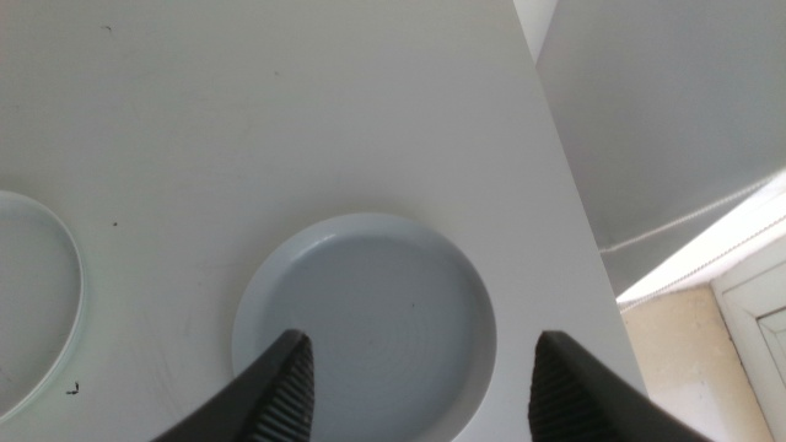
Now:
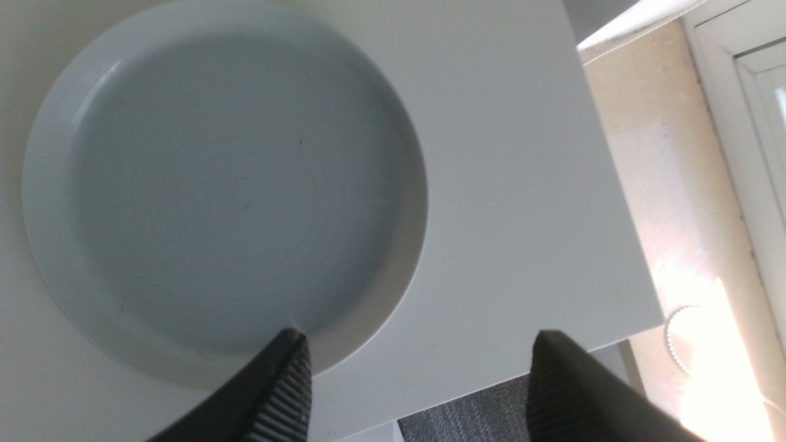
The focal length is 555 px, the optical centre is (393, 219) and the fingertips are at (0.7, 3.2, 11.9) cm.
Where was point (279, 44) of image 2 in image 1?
[408, 244]
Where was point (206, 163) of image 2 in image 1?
[348, 312]
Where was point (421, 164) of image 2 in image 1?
[493, 325]
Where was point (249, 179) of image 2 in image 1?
[374, 326]
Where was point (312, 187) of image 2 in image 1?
[416, 335]
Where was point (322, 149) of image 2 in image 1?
[426, 311]
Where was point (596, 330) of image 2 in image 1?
out of view
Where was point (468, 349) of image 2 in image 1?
out of view
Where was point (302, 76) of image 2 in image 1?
[420, 265]
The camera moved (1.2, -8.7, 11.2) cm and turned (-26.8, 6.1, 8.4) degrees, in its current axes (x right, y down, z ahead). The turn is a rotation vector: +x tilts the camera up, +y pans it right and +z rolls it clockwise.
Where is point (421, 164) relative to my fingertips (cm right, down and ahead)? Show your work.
Match in image 1: (493, 325)
Lens distortion: small
With the camera's turn undone = (493, 325) rotated by (26.8, -6.1, -8.4) degrees = (429, 49)
Shift in y = 49 - 164 = -115 px
Pixels from centre = 49 - 219 = -170 px
Depth = (focal length · move down - pixels from centre · move ahead) / shift = (555 · (-8.7) - (-170) · 11.2) / (-115) = (-4828.5 - (-1904)) / (-115) = -2924.5 / (-115) = 25.4 cm
Right of the camera = (x - centre x) · depth / focal length = (421 - 393) · 25.4 / 555 = 1.3 cm
Down from the camera = (y - centre y) · depth / focal length = (164 - 219) · 25.4 / 555 = -2.5 cm
From the fingertips = (right, down, depth) - fingertips = (1.3, -2.5, 25.4) - (0.7, 3.2, 11.9) = (0.6, -5.7, 13.5) cm
Would the fingertips close on that exact spot? no
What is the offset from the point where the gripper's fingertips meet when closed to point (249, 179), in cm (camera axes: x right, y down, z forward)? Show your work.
Match in image 1: (374, 326)
Lens distortion: small
With the camera's turn undone = (374, 326) rotated by (26.8, -6.1, -8.4) degrees = (309, 68)
Shift in y = 68 - 179 = -111 px
Pixels from centre = 68 - 219 = -151 px
Depth = (focal length · move down - pixels from centre · move ahead) / shift = (555 · (-8.7) - (-151) · 11.2) / (-111) = (-4828.5 - (-1691.2)) / (-111) = -3137.3 / (-111) = 28.3 cm
Right of the camera = (x - centre x) · depth / focal length = (249 - 393) · 28.3 / 555 = -7.3 cm
Down from the camera = (y - centre y) · depth / focal length = (179 - 219) · 28.3 / 555 = -2.0 cm
From the fingertips = (right, down, depth) - fingertips = (-7.3, -2.0, 28.3) - (0.7, 3.2, 11.9) = (-8.0, -5.2, 16.4) cm
Would the fingertips close on that exact spot? no
